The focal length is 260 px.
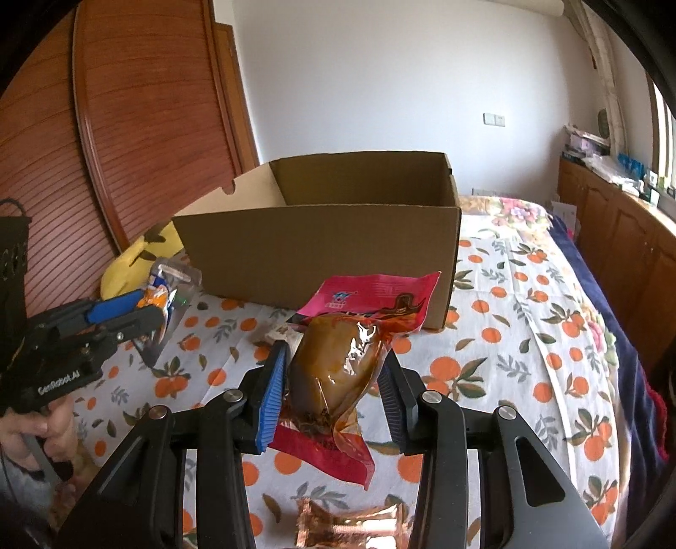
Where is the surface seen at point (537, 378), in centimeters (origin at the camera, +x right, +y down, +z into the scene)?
(17.9, 8.6, 16.1)

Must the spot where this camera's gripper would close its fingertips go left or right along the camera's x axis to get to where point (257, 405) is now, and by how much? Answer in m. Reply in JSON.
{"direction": "left", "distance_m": 0.024}

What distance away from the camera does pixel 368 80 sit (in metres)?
1.486

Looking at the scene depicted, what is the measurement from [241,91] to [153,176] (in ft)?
5.202

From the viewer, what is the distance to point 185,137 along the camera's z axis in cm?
81.4

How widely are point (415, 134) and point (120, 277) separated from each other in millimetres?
1944

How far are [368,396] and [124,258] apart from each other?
2.432ft

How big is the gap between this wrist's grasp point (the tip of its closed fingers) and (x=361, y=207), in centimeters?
10.4

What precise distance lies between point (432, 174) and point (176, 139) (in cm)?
95.5

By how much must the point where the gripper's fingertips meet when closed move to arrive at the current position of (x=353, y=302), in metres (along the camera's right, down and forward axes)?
(0.011, -0.024, 0.012)

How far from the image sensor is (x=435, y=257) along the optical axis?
0.186m

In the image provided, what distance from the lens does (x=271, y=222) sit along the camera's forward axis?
215 millimetres

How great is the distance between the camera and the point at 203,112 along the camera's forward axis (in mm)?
861

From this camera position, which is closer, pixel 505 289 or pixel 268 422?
pixel 268 422

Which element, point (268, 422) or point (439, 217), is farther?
point (439, 217)

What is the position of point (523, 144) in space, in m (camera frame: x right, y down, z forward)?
(1.424, -1.001, 1.340)

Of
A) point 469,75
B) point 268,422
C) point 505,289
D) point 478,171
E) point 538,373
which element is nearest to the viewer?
point 268,422

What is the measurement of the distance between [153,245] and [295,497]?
28.72 inches

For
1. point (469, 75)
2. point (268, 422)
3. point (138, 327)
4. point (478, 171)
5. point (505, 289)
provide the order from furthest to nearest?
point (478, 171)
point (469, 75)
point (505, 289)
point (138, 327)
point (268, 422)

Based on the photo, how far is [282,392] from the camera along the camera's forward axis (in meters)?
0.095

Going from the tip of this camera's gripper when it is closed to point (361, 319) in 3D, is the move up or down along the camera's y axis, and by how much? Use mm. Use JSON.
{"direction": "up", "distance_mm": 19}

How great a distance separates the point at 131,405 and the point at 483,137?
217.1 centimetres

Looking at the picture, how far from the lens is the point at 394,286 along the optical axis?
5.15 inches

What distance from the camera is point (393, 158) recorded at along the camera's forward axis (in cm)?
35.6

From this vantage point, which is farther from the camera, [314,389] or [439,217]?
[439,217]

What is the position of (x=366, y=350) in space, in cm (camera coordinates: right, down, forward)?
(1.4, 2.9, 10.2)

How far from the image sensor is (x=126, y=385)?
0.212 metres
